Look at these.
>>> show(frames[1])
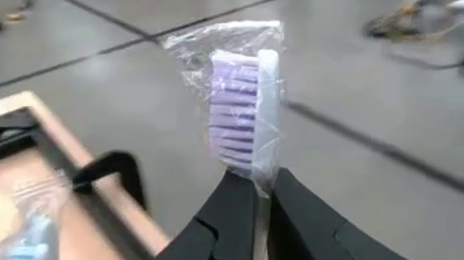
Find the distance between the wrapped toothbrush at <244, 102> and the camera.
0.10 m
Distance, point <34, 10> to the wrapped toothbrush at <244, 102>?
4.38 m
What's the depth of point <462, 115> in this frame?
2.21 m
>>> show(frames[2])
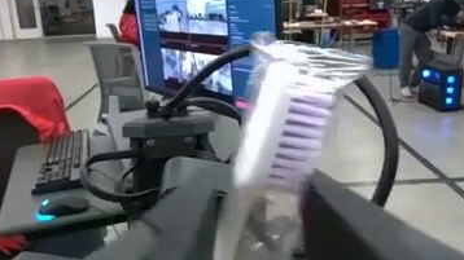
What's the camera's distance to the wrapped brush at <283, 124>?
0.10 m
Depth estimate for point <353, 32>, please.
6.10 m
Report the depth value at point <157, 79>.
1.42 m
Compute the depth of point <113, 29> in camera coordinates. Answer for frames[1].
3.39 m
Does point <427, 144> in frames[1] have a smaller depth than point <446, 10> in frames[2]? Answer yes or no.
Yes
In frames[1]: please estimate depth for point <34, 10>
3.89 m
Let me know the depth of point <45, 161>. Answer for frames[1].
0.53 m
